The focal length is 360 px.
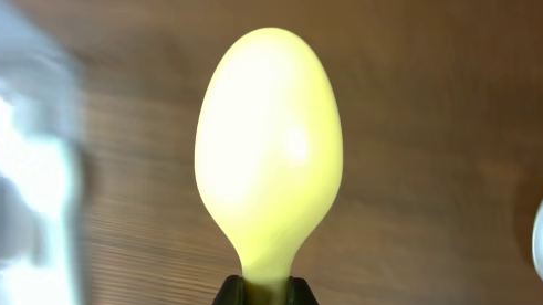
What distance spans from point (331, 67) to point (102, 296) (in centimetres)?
21.6

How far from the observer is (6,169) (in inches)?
9.47

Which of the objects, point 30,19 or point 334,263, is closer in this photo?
point 334,263

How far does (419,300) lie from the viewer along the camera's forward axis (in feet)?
0.745

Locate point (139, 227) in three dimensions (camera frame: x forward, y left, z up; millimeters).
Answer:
(235, 88, -50)

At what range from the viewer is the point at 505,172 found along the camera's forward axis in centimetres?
23.5

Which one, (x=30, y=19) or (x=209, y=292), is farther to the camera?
(x=30, y=19)

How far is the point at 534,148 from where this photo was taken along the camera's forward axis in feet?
0.775

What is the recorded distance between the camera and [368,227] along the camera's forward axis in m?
0.233

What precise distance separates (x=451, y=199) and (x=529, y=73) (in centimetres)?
10.0

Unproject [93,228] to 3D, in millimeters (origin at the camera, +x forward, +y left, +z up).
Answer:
(236, 119, -51)

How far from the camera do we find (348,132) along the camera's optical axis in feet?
0.786

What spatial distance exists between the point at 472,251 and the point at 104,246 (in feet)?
0.790

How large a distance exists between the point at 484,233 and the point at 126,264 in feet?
0.770

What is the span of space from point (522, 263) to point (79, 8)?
345mm

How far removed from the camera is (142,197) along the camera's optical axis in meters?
0.237

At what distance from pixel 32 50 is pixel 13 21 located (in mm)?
26

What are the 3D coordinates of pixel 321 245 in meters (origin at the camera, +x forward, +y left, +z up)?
(0.232, -0.032, -0.061)

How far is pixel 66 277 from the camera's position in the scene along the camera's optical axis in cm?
23.2

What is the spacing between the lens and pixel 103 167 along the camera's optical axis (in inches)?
9.45
